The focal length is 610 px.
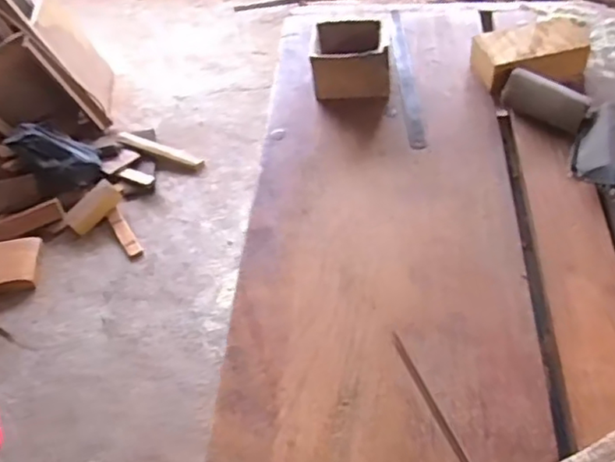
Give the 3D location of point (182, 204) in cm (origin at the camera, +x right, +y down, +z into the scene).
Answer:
(-39.3, -8.0, 197.5)

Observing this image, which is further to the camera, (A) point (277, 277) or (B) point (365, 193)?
(B) point (365, 193)

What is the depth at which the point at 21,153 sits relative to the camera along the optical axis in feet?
6.63

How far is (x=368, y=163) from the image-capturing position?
0.70 meters

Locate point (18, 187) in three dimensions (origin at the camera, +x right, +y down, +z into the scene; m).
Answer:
(-0.908, -0.132, 2.009)

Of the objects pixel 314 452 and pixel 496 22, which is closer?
pixel 314 452

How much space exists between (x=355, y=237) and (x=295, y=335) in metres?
0.12

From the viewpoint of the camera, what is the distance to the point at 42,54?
2054 mm

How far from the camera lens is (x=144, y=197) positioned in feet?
6.60

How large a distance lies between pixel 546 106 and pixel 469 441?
40.9 centimetres

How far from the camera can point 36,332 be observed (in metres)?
1.71

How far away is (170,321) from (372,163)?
112.3 centimetres

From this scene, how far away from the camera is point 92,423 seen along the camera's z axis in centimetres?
148.5

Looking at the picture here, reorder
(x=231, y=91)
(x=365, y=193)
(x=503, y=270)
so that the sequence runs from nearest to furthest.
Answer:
(x=503, y=270) → (x=365, y=193) → (x=231, y=91)

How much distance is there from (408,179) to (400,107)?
5.15 inches

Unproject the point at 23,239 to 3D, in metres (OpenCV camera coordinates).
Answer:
(-0.849, 0.031, 1.902)

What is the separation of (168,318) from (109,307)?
0.613 ft

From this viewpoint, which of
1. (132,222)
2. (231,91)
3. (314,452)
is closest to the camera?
(314,452)

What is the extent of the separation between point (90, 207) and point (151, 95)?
659 millimetres

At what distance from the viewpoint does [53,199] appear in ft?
6.46

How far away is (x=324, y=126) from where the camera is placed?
29.58 inches

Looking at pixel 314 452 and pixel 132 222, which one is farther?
pixel 132 222

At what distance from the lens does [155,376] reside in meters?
1.53
